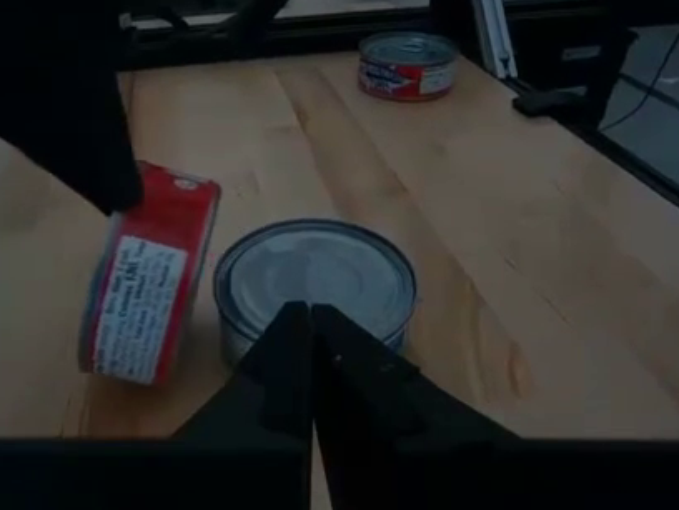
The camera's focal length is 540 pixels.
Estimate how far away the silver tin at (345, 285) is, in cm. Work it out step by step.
True size ≈ 8.5 cm
Edges: (215, 296), (416, 280)
Apparent size = sqrt((416 - 215)^2 + (296 - 280)^2) = 202 px
Distance from the camera = focal length * true size / apparent size = 540 * 8.5 / 202 = 22.7 cm
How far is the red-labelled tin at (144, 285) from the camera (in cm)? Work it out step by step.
True size ≈ 7.7 cm
Edges: (122, 376), (173, 173)
Apparent size = sqrt((173 - 122)^2 + (376 - 173)^2) = 209 px
Distance from the camera = focal length * true size / apparent size = 540 * 7.7 / 209 = 19.9 cm
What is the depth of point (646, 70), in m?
2.783
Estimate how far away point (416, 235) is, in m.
0.310
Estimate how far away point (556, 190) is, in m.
0.343
